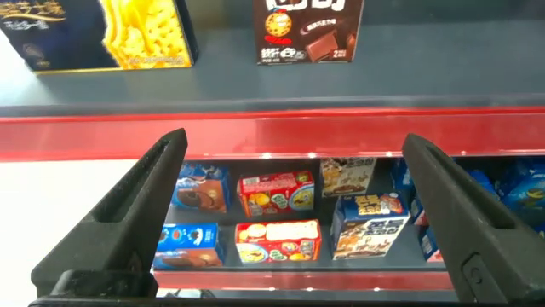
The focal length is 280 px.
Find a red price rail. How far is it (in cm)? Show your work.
Pixel: (272, 136)
Edges: (272, 111), (272, 157)
Apparent span = 157 - 111 = 46 px
True span ≈ 4.0 cm
Distance = focal length * true span / apparent span = 280 * 4.0 / 46 = 24.3 cm
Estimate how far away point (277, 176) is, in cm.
60.1
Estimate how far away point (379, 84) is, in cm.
24.5
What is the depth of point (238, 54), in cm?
28.7
